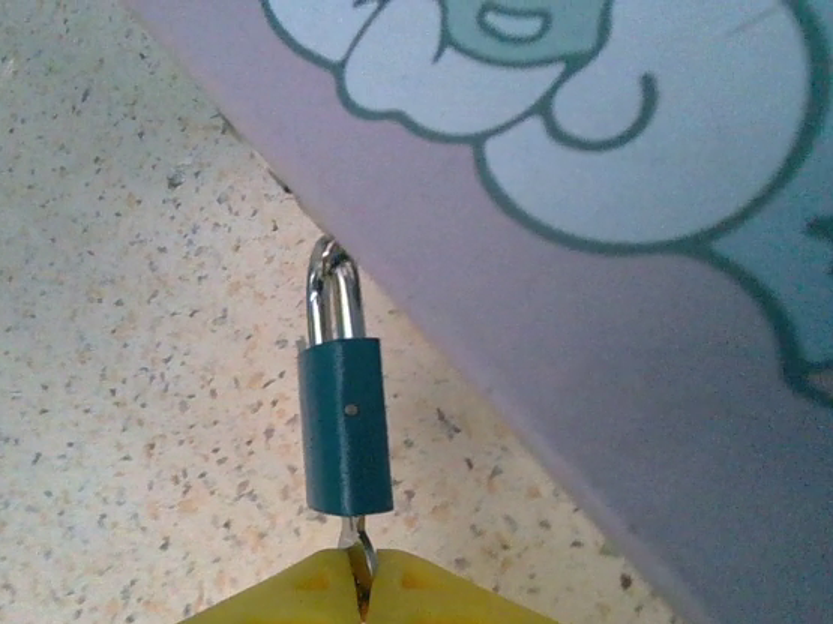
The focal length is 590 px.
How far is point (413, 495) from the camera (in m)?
0.119
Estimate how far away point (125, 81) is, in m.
0.193
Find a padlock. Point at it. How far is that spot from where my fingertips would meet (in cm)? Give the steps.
Where the fingertips would meet: at (365, 584), depth ≈ 9.3 cm
Padlock: at (342, 381), depth ≈ 8.1 cm
Ahead = object depth − fingertip depth = 8.1 − 9.3 = -1.2 cm
Right of the fingertips ≈ -0.3 cm
Down from the fingertips ≈ -3.2 cm
Straight-line distance = √(ahead² + right² + down²) = √((-1.2)² + (-0.3)² + (-3.2)²) = 3.4 cm
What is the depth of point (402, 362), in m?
0.126
